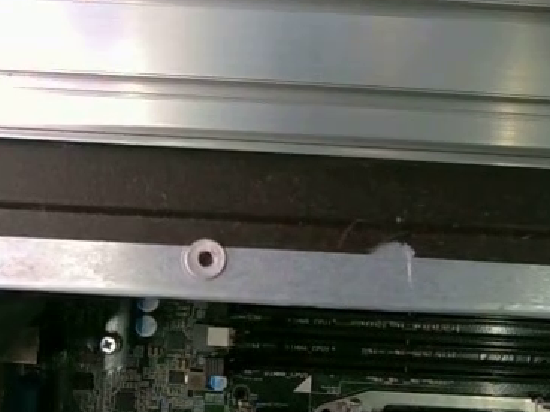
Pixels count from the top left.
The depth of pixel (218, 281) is 0.073 meters.
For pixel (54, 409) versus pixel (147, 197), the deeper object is pixel (54, 409).
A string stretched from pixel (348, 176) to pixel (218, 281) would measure 0.020 meters.
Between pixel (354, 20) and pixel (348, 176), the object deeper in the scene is pixel (354, 20).
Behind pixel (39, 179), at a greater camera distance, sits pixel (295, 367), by 0.146 meters.
